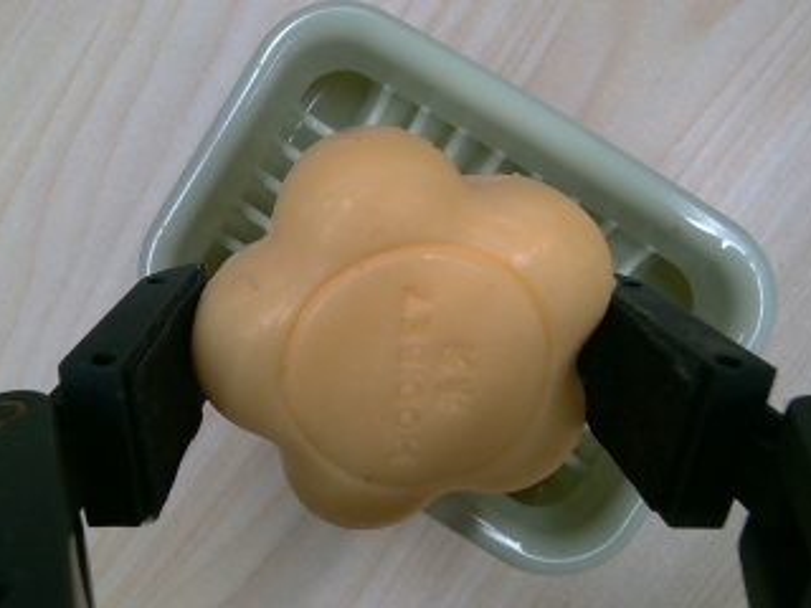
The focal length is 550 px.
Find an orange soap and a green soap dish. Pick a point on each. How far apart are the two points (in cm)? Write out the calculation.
Orange soap: at (401, 317), depth ≈ 7.5 cm
Green soap dish: at (688, 234), depth ≈ 11.2 cm
Offset in the image plane ≈ 6.4 cm
Depth offset = 11.2 - 7.5 = 3.7 cm
Distance = √(offset in the image plane² + depth offset²) = √(6.4² + 3.7²) = 7.4 cm
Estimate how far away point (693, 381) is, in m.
0.07
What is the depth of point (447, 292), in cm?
7.5
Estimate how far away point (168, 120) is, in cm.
15.2
